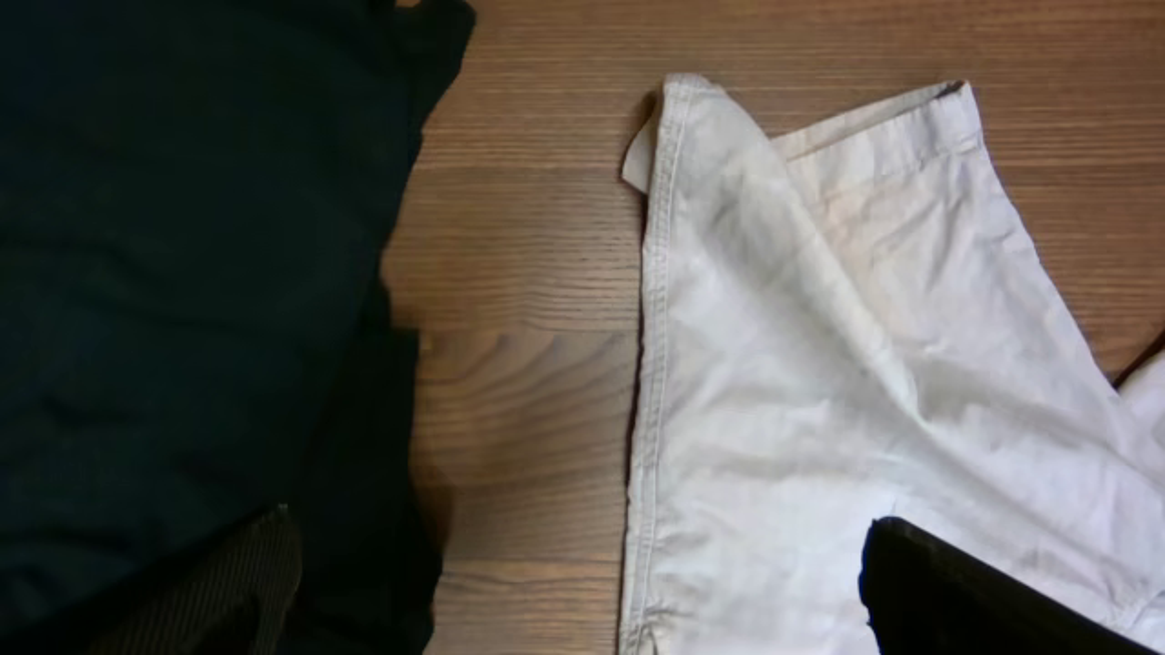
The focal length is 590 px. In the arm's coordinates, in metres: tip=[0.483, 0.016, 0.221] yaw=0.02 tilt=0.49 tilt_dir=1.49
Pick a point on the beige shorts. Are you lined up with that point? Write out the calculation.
Beige shorts: pixel (876, 384)
Where the gripper would land: (559, 403)
Error right in the image ≈ 0.177 m
Error up in the image ≈ 0.011 m
Image right, in the arm's axes = (cos(yaw), sin(yaw)) = (cos(0.02), sin(0.02)) = (1.000, 0.020)
Image up, in the arm's axes = (-sin(yaw), cos(yaw)) = (-0.020, 1.000)
Move = error right × image right + error up × image up = 0.177 × (1.000, 0.020) + 0.011 × (-0.020, 1.000) = (0.177, 0.015) m
Goal = tip + move = (0.483, 0.016) + (0.177, 0.015) = (0.660, 0.031) m
Length of the move = √(0.177² + 0.015²) = 0.178 m
Lined up (within 0.02 m)? 0.178 ≥ 0.02, so no
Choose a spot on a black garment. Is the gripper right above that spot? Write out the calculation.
Black garment: pixel (212, 119)
Where the gripper would land: (559, 403)
Error right in the image ≈ -0.171 m
Error up in the image ≈ 0.140 m
Image right, in the arm's axes = (cos(yaw), sin(yaw)) = (cos(0.02), sin(0.02)) = (1.000, 0.020)
Image up, in the arm's axes = (-sin(yaw), cos(yaw)) = (-0.020, 1.000)
Move = error right × image right + error up × image up = -0.171 × (1.000, 0.020) + 0.140 × (-0.020, 1.000) = (-0.174, 0.137) m
Goal = tip + move = (0.483, 0.016) + (-0.174, 0.137) = (0.309, 0.153) m
Length of the move = √((-0.174)² + 0.137²) = 0.221 m
Lined up (within 0.02 m)? 0.221 ≥ 0.02, so no
